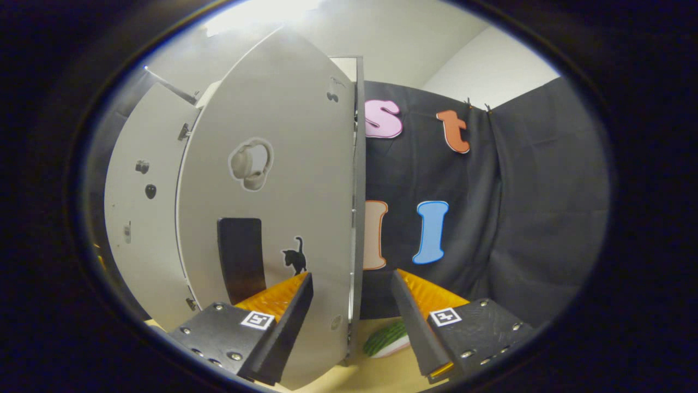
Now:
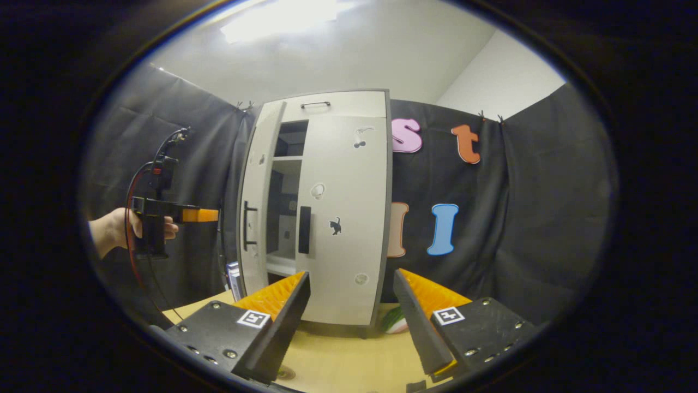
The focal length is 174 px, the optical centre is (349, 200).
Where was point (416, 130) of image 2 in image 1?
[395, 113]
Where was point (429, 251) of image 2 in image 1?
[416, 260]
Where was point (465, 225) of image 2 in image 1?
[457, 225]
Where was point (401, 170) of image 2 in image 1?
[377, 160]
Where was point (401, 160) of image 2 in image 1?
[377, 148]
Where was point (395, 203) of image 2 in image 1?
[371, 201]
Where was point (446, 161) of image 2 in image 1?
[431, 150]
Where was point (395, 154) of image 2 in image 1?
[369, 139]
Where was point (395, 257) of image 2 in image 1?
[373, 269]
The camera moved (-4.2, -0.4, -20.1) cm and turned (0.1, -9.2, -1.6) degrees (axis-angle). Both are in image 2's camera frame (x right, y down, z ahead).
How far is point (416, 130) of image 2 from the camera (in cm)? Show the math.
In image 1: (395, 113)
Lens distortion: too large to triangulate
Depth ≈ 86.0 cm
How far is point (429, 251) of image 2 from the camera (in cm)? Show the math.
In image 1: (416, 260)
Lens distortion: too large to triangulate
Depth ≈ 85.1 cm
